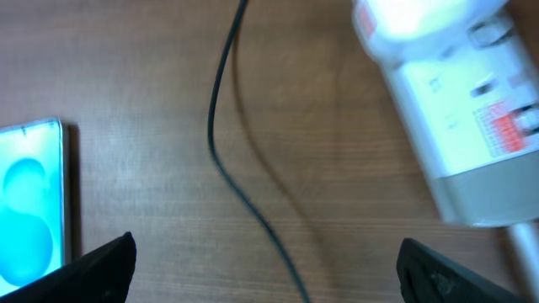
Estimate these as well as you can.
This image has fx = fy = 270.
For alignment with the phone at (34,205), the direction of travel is left.
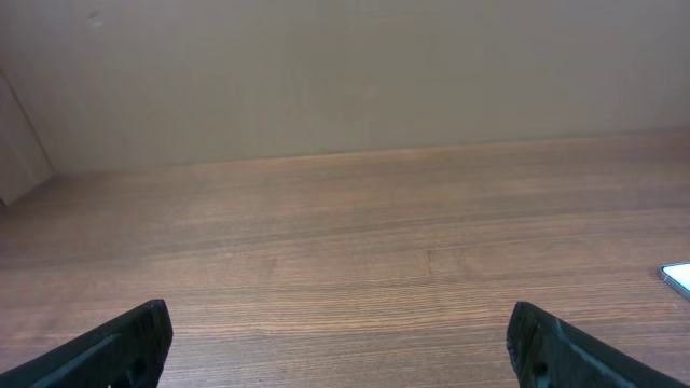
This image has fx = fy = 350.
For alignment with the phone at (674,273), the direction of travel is right.
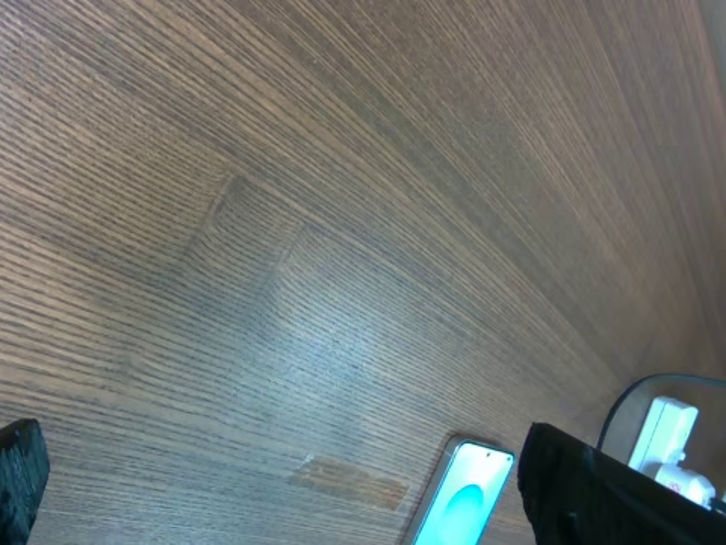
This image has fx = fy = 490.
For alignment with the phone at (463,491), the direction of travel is right.
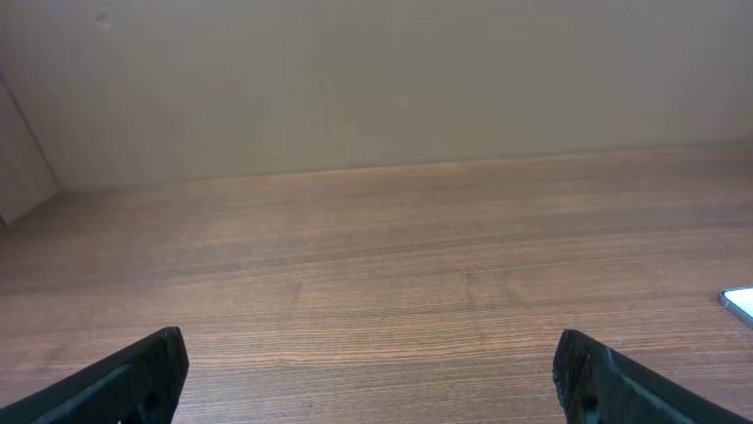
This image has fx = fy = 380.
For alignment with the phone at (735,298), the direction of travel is right.
